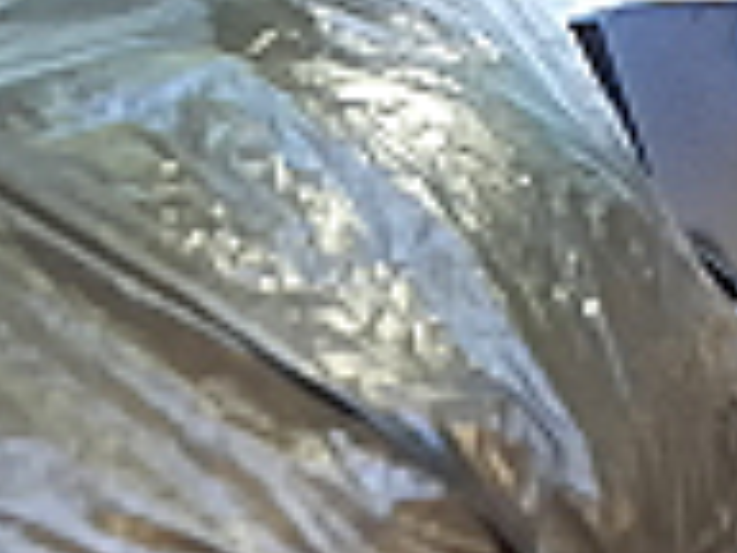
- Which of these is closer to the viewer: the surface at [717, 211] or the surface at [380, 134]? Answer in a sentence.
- Between the surface at [380, 134] and the surface at [717, 211], the nearer to the camera turns out to be the surface at [380, 134].
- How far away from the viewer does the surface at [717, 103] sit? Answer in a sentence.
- The surface at [717, 103] appears at a camera distance of 21.8 in.
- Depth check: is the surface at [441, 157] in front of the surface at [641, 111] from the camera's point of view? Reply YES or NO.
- YES
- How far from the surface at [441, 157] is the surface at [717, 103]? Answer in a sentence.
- The direct distance between the surface at [717, 103] and the surface at [441, 157] works out to 19.7 in.
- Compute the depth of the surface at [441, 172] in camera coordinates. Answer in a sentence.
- The surface at [441, 172] lies at roughly 5.7 in from the camera.
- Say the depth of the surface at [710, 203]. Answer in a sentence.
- The surface at [710, 203] appears at a camera distance of 21.0 in.
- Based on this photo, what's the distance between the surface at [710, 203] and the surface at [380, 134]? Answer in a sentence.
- The direct distance between the surface at [710, 203] and the surface at [380, 134] works out to 18.5 in.
